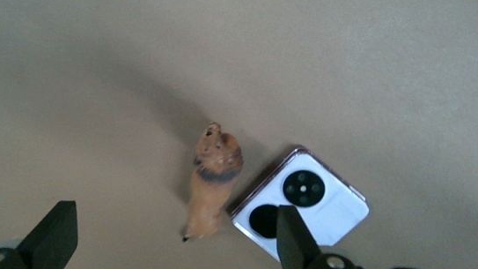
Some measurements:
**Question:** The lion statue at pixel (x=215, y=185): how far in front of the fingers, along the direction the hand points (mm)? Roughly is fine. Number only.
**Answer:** 59

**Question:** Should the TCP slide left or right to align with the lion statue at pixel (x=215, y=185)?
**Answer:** right

